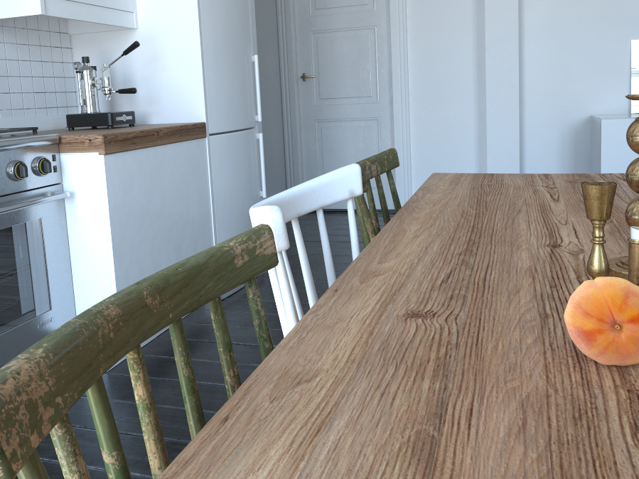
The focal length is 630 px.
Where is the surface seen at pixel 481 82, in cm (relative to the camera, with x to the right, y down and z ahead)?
(121, -117, 460)

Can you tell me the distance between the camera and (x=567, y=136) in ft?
14.9

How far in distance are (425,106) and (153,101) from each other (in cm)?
247

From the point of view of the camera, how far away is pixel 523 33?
4442 mm

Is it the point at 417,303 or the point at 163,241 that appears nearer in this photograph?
the point at 417,303

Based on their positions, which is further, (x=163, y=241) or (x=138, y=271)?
(x=163, y=241)

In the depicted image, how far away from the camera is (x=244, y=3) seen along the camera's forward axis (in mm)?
3207

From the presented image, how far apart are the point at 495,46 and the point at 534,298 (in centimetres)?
394

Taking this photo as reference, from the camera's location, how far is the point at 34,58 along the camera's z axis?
2751mm

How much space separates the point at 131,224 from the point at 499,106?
3.01 metres

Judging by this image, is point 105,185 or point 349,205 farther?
point 105,185

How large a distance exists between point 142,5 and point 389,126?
8.30 ft

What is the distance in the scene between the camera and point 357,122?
16.4ft

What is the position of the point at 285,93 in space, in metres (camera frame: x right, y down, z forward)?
(-0.28, -1.20, 5.04)

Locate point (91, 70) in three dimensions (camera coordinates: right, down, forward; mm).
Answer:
(-1005, -741, 2680)

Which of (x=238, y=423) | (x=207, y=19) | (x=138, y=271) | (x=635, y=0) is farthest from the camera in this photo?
(x=635, y=0)

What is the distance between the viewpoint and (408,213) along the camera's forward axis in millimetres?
1337

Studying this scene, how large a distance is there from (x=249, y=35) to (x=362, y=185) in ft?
7.78

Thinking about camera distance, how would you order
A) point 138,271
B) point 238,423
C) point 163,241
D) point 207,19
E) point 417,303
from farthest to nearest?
point 207,19, point 163,241, point 138,271, point 417,303, point 238,423

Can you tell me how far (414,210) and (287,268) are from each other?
425 millimetres

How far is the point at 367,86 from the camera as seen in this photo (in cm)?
491

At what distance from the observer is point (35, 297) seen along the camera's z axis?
7.05ft

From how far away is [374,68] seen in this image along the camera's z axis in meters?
4.87
